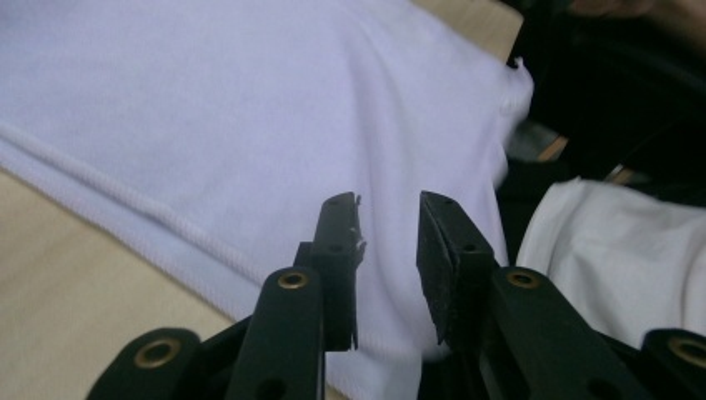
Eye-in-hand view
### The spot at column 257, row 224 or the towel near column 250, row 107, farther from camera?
the towel near column 250, row 107

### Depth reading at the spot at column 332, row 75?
around 28 cm

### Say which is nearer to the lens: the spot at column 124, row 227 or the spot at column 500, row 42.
the spot at column 124, row 227

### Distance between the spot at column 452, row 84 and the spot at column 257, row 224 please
around 24 cm

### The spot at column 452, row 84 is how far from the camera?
around 34 cm

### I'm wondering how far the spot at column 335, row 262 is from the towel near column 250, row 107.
around 19 cm

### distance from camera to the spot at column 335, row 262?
around 7 cm

